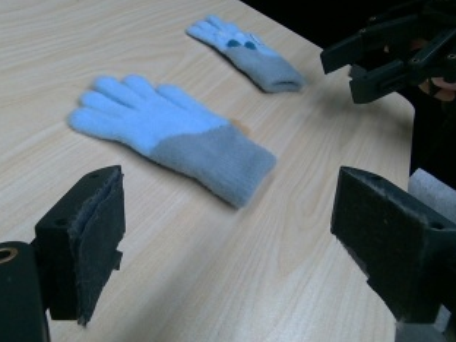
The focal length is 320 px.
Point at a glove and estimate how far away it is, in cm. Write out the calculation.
Location: (146, 117)
Opposite edges: (89, 90), (265, 174)
Span in pixels = √((265 - 89)² + (174 - 90)²) = 195 px
Actual span ≈ 13.0 cm
Distance from the camera = focal length · actual span / span in pixels = 320 · 13.0 / 195 = 21.3 cm
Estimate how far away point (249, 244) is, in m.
0.182
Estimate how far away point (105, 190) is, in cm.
8.5
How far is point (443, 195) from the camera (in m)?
1.393
